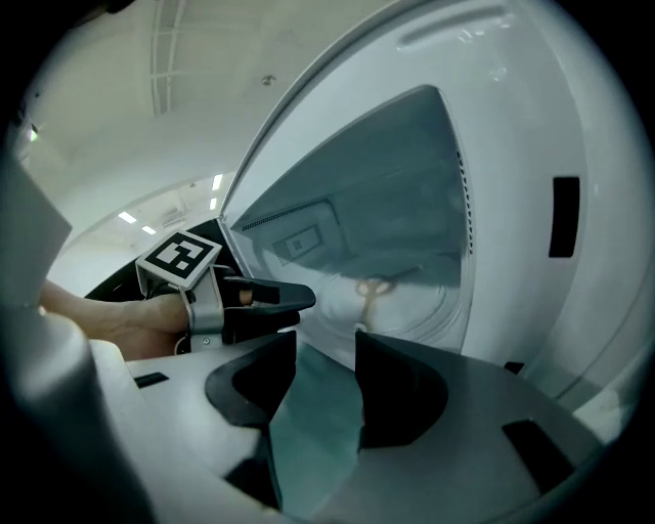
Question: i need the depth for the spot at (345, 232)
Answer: roughly 409 mm

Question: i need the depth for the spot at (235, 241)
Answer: roughly 232 mm

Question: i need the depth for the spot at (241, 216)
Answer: roughly 162 mm

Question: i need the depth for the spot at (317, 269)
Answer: roughly 359 mm

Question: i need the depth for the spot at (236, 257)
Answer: roughly 236 mm

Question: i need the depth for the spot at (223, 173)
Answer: roughly 2023 mm

